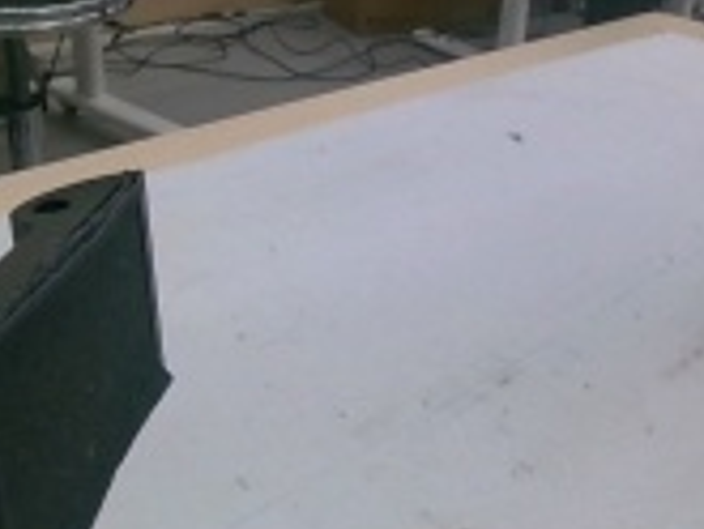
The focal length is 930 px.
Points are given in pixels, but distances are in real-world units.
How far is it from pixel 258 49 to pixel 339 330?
2.32 m

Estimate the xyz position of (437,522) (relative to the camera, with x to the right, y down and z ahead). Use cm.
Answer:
(2.4, 7.1, 25.7)

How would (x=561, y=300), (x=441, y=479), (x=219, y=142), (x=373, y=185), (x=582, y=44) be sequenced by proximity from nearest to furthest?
1. (x=441, y=479)
2. (x=561, y=300)
3. (x=373, y=185)
4. (x=219, y=142)
5. (x=582, y=44)

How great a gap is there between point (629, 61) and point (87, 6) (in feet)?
2.57

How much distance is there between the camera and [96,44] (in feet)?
6.60

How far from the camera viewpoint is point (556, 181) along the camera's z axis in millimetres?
448

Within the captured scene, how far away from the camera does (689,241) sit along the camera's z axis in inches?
15.68

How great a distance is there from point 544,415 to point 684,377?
0.188 feet

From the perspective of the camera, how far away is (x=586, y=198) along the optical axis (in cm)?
43.1

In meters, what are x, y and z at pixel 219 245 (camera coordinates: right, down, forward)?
(-0.053, -0.008, 0.385)

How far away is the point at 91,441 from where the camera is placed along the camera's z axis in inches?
3.51

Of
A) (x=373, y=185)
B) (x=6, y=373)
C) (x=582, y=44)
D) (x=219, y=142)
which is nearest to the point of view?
(x=6, y=373)

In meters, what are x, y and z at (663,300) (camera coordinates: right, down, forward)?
(0.123, 0.014, 0.357)

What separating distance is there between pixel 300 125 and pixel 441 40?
7.312 ft

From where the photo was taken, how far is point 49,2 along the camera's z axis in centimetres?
114.3

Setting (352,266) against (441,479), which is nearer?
(441,479)

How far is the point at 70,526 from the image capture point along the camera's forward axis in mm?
85

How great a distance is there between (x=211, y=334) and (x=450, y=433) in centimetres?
9.4

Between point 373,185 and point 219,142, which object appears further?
point 219,142

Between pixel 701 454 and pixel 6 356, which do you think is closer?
pixel 6 356

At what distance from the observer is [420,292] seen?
0.36m

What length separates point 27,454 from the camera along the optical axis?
3.06 inches

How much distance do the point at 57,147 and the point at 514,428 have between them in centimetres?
176.6
